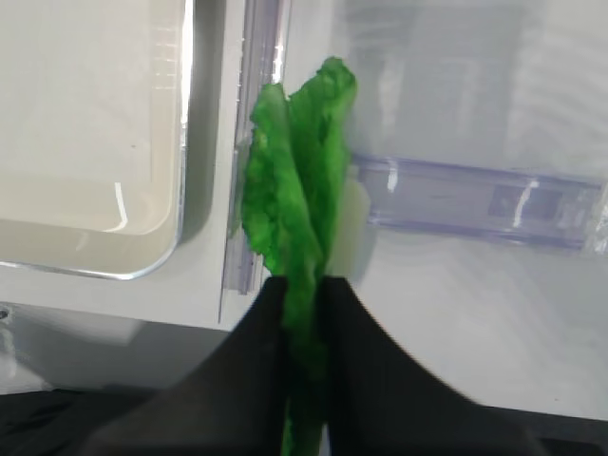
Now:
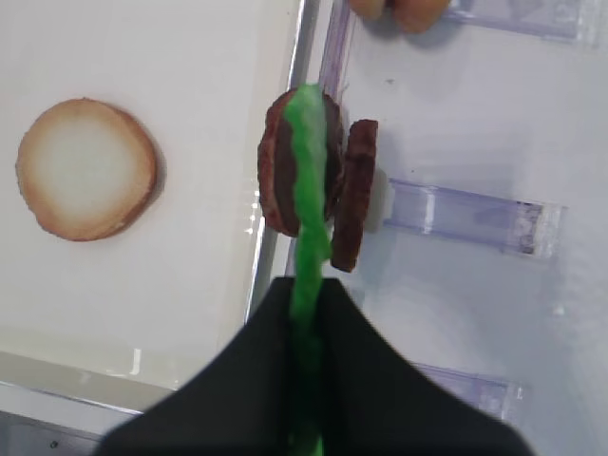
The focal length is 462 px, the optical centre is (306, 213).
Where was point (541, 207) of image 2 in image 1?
out of view
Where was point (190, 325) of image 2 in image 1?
[97, 128]
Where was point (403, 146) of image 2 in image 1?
out of view
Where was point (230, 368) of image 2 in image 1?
on the gripper
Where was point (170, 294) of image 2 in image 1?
[52, 76]
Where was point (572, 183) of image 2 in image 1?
out of view
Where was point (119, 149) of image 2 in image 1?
out of view
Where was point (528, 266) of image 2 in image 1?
out of view
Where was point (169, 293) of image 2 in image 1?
[50, 74]
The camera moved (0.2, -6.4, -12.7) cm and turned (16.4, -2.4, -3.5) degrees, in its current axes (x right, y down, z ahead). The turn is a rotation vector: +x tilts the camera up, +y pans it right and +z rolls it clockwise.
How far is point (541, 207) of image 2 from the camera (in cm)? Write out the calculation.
Match in image 1: out of view, so can't triangulate
Estimated depth: about 31.9 cm
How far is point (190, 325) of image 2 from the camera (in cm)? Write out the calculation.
Match in image 1: (97, 128)
Lens distortion: small
With the camera's turn undone = (97, 128) rotated by (-16.4, 2.4, 3.5) degrees = (124, 250)
Shift in y = 250 - 325 = -75 px
Pixels from centre = 250 - 213 = 37 px
Depth = (focal length * move down - pixels from centre * move ahead) / shift = (462 * (-6.4) - 37 * (-12.7)) / (-75) = (-2956.8 - (-469.9)) / (-75) = -2486.9 / (-75) = 33.2 cm
